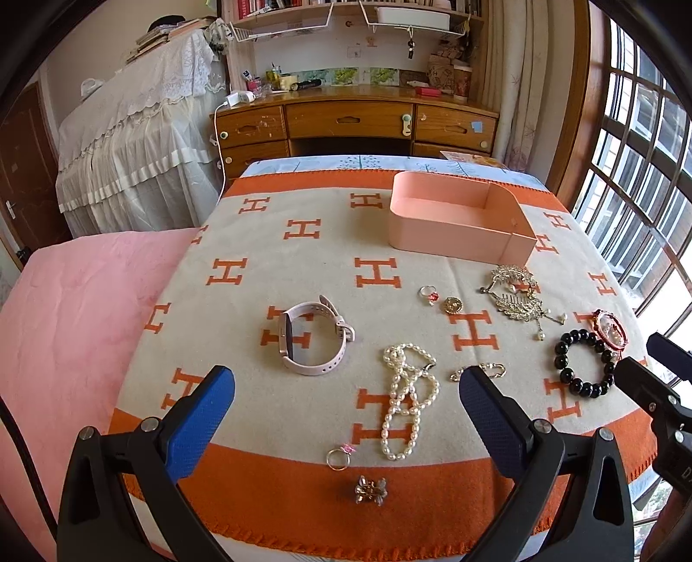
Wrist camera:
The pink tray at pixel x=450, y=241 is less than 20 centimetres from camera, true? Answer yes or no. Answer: no
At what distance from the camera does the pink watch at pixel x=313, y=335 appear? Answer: roughly 24 centimetres
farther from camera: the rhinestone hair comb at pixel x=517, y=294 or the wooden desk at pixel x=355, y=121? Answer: the wooden desk
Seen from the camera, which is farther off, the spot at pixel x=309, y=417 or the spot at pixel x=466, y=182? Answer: the spot at pixel x=466, y=182
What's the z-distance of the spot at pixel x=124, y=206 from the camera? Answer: roughly 104 centimetres
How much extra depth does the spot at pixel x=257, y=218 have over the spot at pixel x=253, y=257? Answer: roughly 6 centimetres
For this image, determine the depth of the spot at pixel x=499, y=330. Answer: roughly 23 centimetres
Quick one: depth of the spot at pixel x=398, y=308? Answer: roughly 25 centimetres
